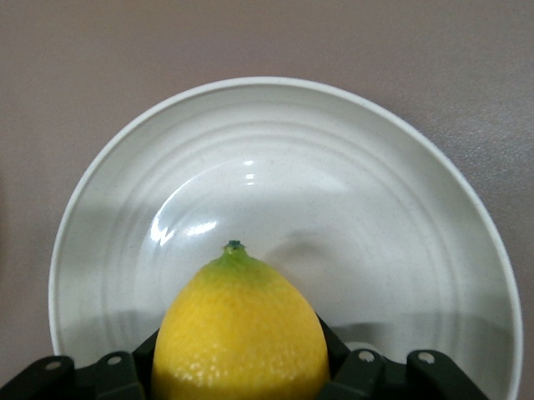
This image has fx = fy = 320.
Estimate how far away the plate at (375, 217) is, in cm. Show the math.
Physical size ≈ 18.6 cm
Edges: (64, 212), (504, 248)
Size in pixels = √((504 - 64)² + (248 - 212)²) = 441 px
Depth = focal length × physical size / size in pixels = 320 × 18.6 / 441 = 13.5 cm
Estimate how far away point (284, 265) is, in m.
0.150
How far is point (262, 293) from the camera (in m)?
0.110
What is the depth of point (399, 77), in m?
0.144
